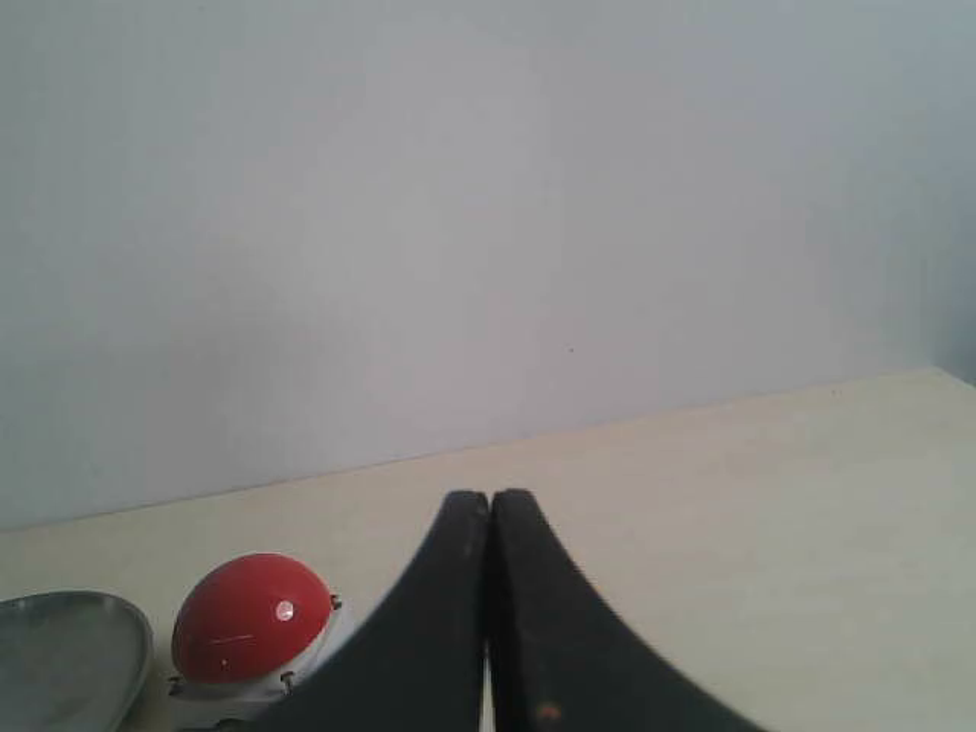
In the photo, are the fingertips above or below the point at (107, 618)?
above
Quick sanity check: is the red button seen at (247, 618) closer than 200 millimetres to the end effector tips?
no
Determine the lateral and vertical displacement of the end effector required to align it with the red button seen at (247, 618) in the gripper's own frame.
129 millimetres left, 221 millimetres down
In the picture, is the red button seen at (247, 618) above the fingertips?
no
